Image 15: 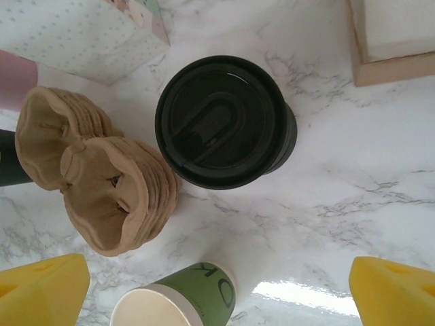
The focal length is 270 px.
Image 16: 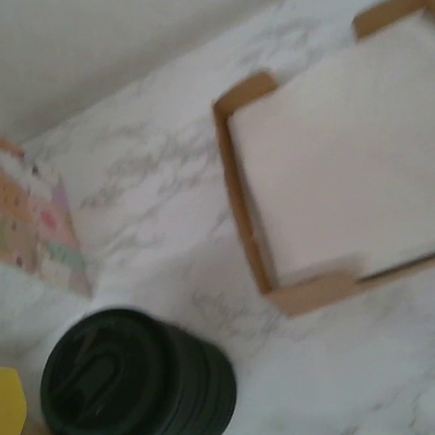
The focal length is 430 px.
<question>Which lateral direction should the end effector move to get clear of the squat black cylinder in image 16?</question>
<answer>Right</answer>
